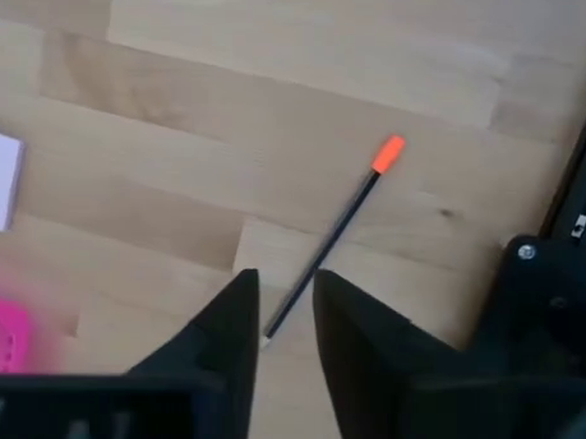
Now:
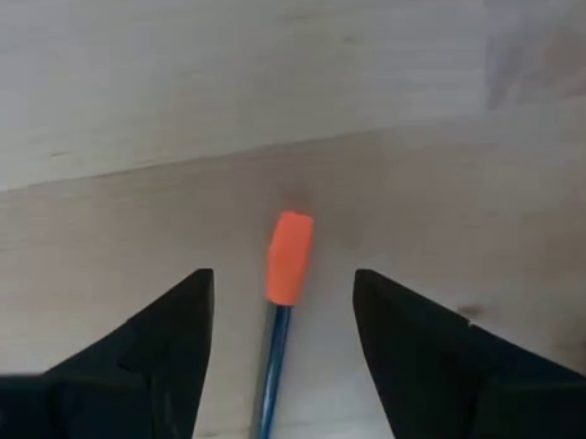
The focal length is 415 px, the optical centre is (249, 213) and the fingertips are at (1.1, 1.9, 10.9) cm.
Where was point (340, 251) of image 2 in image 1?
[411, 158]
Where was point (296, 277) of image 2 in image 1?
[390, 161]
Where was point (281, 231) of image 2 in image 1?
[391, 139]
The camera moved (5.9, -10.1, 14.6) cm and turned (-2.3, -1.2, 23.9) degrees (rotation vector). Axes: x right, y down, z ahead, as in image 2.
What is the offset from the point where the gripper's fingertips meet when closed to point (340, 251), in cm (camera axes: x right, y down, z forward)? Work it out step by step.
Match in image 1: (411, 158)
Lens distortion: small
Without the rotation = (411, 158) rotated by (2.3, 1.2, -23.9) degrees = (382, 77)
Disparity in y = 77 - 251 = -174 px
Pixels from centre = 77 - 213 = -136 px
Depth = (focal length × move down - pixels from centre × move ahead) / disparity = (415 × (-10.1) - (-136) × 14.6) / (-174) = (-4191.5 - (-1985.6)) / (-174) = -2205.9 / (-174) = 12.7 cm
Right of the camera = (x - centre x) × depth / focal length = (340 - 249) × 12.7 / 415 = 2.8 cm
Down from the camera = (y - centre y) × depth / focal length = (251 - 213) × 12.7 / 415 = 1.2 cm
From the fingertips = (right, down, depth) - fingertips = (2.8, 1.2, 12.7) - (1.1, 1.9, 10.9) = (1.7, -0.7, 1.8) cm
Would closing now pinch that exact spot? no
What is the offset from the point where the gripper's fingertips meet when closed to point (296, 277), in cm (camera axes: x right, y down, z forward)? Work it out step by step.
Match in image 1: (390, 161)
Lens distortion: small
Without the rotation = (390, 161) rotated by (2.3, 1.2, -23.9) degrees = (364, 89)
Disparity in y = 89 - 277 = -188 px
Pixels from centre = 89 - 213 = -124 px
Depth = (focal length × move down - pixels from centre × move ahead) / disparity = (415 × (-10.1) - (-124) × 14.6) / (-188) = (-4191.5 - (-1810.4)) / (-188) = -2381.1 / (-188) = 12.7 cm
Right of the camera = (x - centre x) × depth / focal length = (296 - 249) × 12.7 / 415 = 1.4 cm
Down from the camera = (y - centre y) × depth / focal length = (277 - 213) × 12.7 / 415 = 2.0 cm
From the fingertips = (right, down, depth) - fingertips = (1.4, 2.0, 12.7) - (1.1, 1.9, 10.9) = (0.3, 0.1, 1.8) cm
Would closing now pinch that exact spot? no
